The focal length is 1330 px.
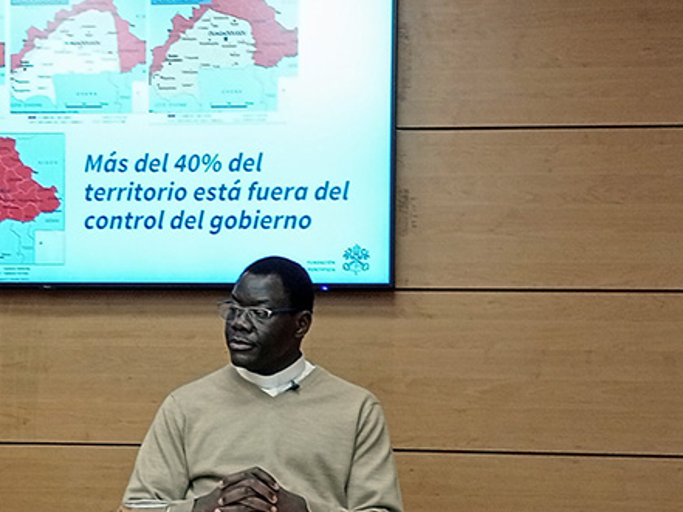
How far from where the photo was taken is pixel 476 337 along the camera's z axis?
4.28 meters

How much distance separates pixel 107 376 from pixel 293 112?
1.04 metres

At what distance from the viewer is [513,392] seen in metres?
4.28

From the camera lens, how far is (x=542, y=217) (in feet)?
14.1

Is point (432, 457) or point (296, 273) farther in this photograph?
point (432, 457)

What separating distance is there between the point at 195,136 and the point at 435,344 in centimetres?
101

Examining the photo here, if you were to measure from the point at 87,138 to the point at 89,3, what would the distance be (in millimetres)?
432

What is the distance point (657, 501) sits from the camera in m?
4.27

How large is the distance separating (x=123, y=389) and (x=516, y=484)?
1289 millimetres

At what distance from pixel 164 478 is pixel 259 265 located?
1.98 feet

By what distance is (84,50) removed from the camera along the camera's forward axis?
422 centimetres

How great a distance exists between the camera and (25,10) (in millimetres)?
4226

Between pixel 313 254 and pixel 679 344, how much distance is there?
1.17 metres

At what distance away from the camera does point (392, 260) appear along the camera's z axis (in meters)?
4.22

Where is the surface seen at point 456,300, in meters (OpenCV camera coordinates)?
(0.36, 0.14, 4.28)

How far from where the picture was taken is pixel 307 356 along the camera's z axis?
427 centimetres

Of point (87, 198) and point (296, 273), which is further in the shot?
point (87, 198)

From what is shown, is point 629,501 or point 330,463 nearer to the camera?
point 330,463

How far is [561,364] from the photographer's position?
428 cm

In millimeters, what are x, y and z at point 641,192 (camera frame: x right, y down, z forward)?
(932, -197, 4279)

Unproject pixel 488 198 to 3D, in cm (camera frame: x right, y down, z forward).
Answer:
(46, -18, 429)
